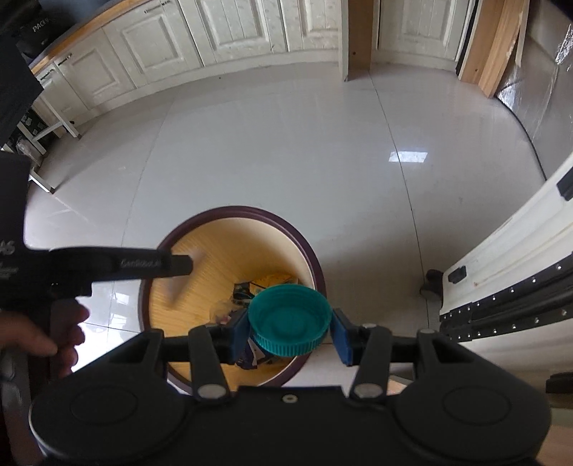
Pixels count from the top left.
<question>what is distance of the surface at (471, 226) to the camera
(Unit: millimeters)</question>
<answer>Maybe 547 millimetres.</answer>
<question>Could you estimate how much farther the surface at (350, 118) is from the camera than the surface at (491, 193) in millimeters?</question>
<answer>Just about 140 millimetres.</answer>
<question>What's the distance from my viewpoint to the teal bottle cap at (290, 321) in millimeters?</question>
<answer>Roughly 138 millimetres from the viewpoint.</answer>
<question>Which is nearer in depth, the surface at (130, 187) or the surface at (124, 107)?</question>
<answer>The surface at (130, 187).</answer>
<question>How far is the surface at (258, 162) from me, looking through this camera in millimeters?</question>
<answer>It's 684 millimetres away.</answer>
